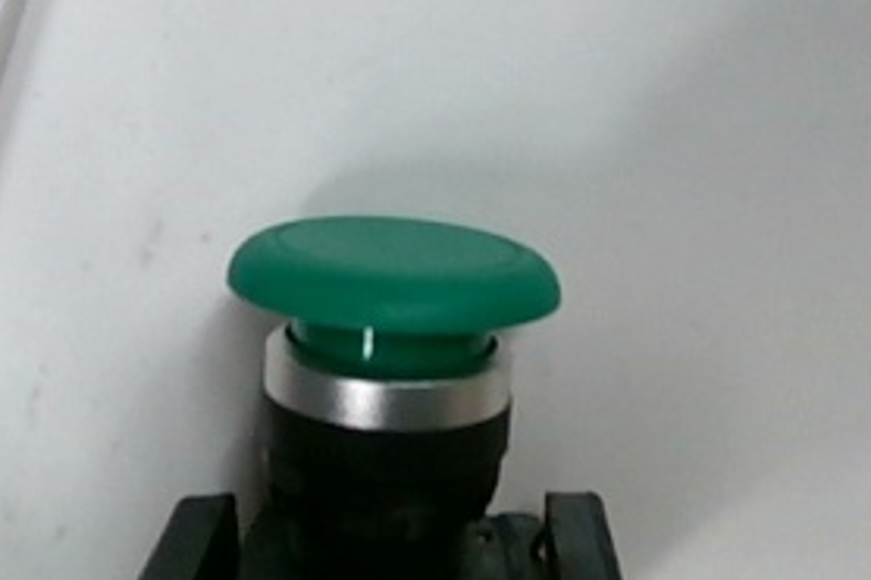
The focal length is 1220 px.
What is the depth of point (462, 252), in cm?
14.8
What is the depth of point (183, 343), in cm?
17.7
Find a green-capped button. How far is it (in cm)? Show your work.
Location: (393, 299)
Edge pixels: (249, 297), (559, 297)
Span in pixels = 559 − 249 = 310 px
Physical span ≈ 3.6 cm
Distance from the camera = focal length × physical span / span in pixels = 1220 × 3.6 / 310 = 14.2 cm
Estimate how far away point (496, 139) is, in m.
0.178
